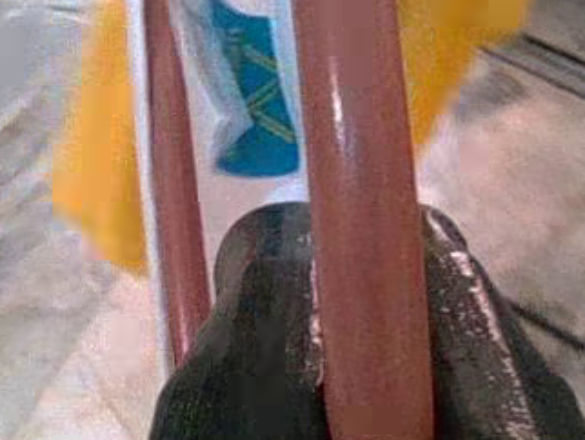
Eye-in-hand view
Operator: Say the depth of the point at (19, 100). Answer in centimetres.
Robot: The point at (19, 100) sits about 126.8 centimetres away.
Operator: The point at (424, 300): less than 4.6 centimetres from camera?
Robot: no
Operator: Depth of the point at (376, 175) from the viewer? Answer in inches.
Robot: I'd say 2.4 inches.
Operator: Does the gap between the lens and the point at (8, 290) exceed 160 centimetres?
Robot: no
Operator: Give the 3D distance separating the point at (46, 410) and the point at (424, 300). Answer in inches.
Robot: They're about 36.2 inches apart.
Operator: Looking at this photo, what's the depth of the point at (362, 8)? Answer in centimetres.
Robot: 6.3 centimetres.
